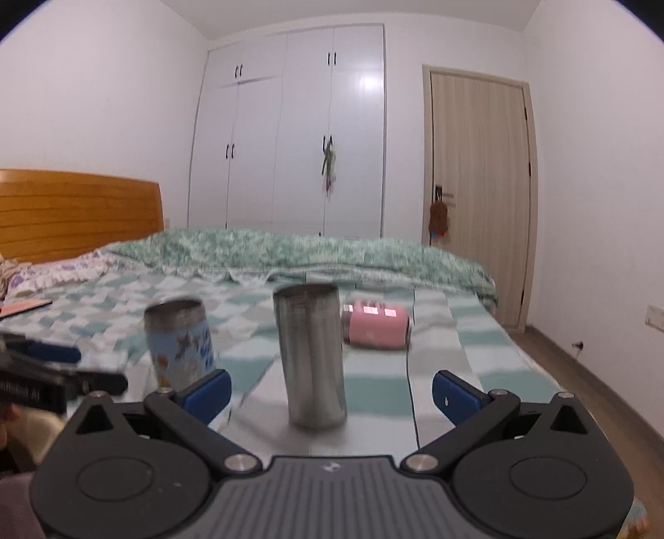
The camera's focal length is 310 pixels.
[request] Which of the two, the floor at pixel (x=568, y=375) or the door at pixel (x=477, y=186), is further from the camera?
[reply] door
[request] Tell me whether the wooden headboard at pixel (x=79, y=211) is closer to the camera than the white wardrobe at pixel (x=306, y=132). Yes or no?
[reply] yes
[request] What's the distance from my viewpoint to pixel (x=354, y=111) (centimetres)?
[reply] 208.4
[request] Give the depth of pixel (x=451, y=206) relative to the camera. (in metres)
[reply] 2.089
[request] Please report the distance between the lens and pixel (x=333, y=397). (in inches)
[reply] 11.8
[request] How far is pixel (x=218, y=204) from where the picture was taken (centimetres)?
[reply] 246.6
